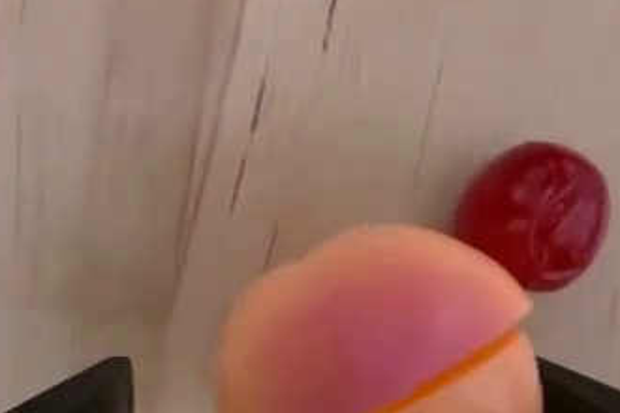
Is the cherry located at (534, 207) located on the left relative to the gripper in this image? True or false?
False

